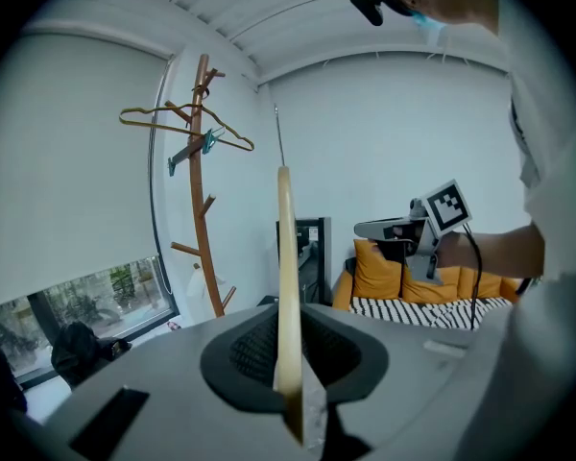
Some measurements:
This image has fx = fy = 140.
point 258,210 distance from viewpoint = 1.49 m.
line length point 395,155 to point 375,293 = 1.21 m.
point 249,201 distance from lens = 1.35 m.
